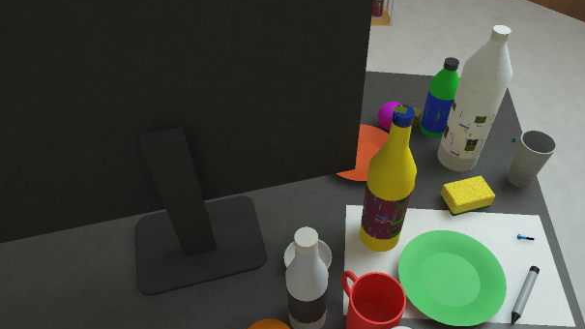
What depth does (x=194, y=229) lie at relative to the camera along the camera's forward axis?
2.448 feet

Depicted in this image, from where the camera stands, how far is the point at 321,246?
2.604ft

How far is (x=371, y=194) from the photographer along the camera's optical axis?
0.70 m

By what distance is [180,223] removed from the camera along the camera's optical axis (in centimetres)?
72.5

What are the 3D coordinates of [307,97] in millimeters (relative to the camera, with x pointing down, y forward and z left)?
(-96, 639, -23)

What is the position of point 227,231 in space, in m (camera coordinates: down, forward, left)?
(0.125, 0.828, 0.118)

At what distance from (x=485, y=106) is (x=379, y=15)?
198.2 cm

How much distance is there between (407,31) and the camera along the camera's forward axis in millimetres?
2558

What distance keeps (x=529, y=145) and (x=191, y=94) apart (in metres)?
0.68

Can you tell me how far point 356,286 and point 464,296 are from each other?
212 millimetres

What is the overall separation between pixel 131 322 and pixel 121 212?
0.587 ft

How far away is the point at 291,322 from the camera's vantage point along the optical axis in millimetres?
699

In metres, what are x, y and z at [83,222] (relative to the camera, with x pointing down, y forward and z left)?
(0.089, 0.709, 0.317)

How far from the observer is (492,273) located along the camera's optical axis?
2.420 feet

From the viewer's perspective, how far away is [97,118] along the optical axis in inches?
23.05

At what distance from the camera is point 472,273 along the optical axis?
0.75m
